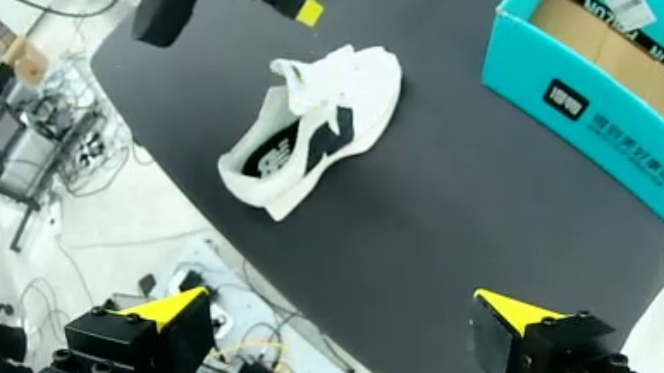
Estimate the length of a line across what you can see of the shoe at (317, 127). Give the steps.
Physical size ~ 14.7 cm
Edge pixels: (266, 99), (362, 152)
Size in pixels = sqrt((362 - 266)**2 + (152 - 99)**2) = 110 px
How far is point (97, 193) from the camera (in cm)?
151.4
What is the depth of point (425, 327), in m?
0.411
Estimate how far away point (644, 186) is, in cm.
37.8
